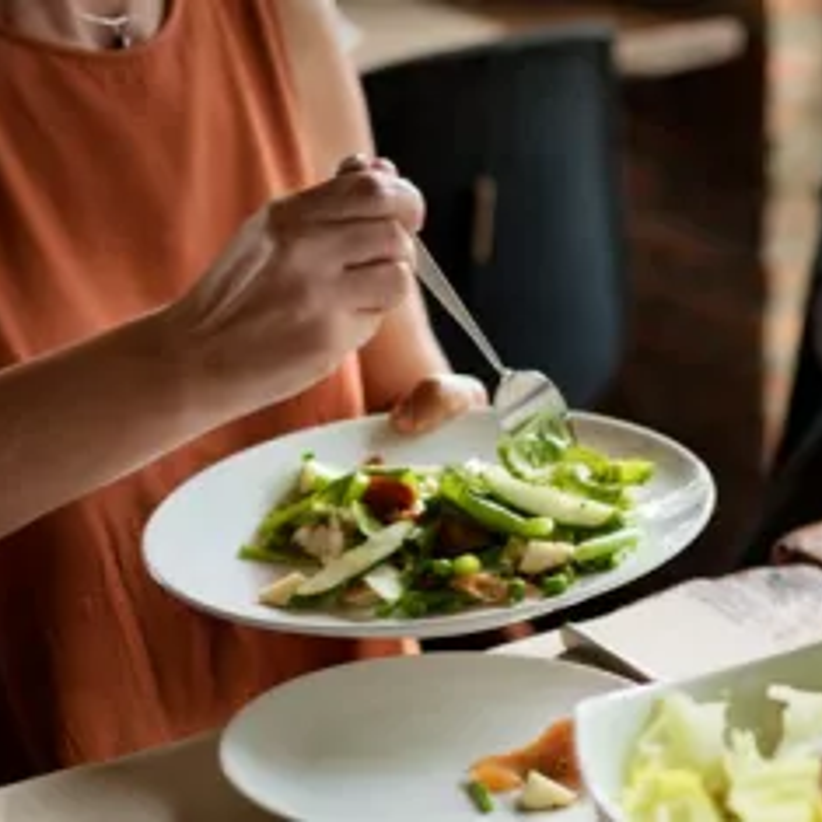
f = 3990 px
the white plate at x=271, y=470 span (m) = 0.285
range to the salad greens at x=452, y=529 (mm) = 1954
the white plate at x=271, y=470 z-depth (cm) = 204.8
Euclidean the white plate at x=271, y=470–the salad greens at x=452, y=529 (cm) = 14.3
